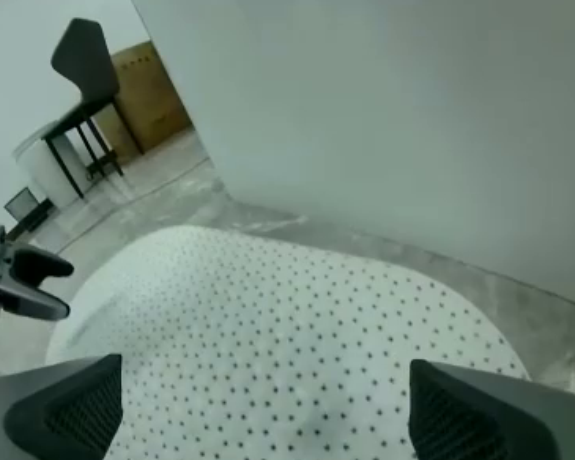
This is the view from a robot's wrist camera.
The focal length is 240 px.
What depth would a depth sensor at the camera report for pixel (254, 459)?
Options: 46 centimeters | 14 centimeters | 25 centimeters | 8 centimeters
14 centimeters

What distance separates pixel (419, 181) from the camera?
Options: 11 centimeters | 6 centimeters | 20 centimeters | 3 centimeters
20 centimeters

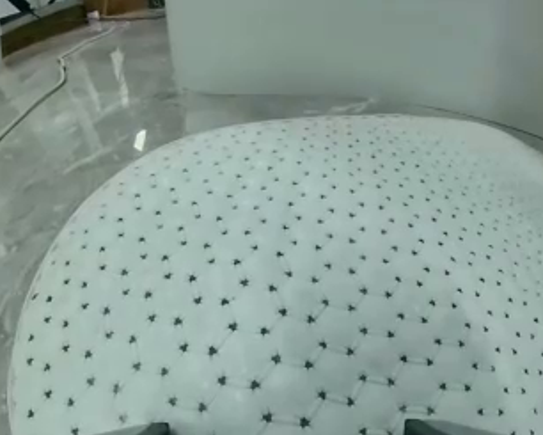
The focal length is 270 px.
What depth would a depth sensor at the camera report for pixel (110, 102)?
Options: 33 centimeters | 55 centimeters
33 centimeters

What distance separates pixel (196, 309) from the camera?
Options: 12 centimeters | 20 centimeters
12 centimeters

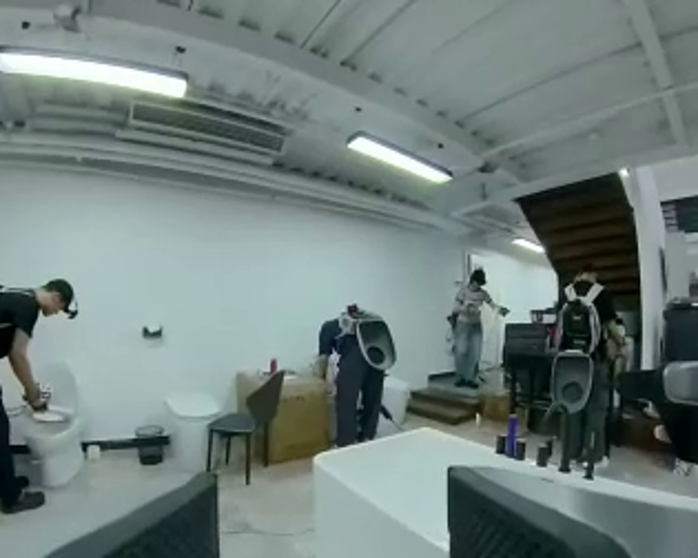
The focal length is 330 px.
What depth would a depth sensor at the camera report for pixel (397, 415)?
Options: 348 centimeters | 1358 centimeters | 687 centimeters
348 centimeters

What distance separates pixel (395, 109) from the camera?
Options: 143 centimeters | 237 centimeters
237 centimeters

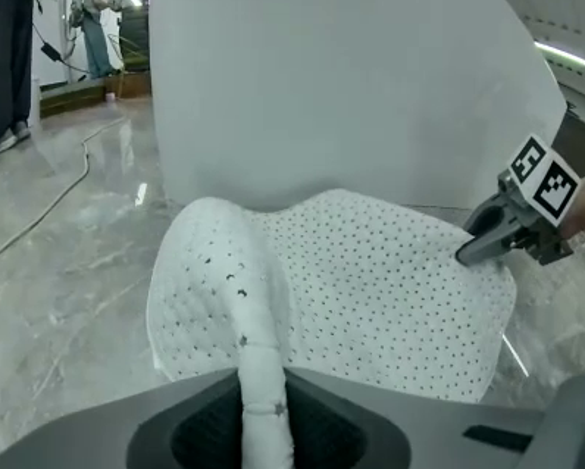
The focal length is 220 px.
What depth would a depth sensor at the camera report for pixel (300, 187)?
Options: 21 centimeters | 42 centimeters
42 centimeters

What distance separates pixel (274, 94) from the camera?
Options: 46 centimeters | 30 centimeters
30 centimeters

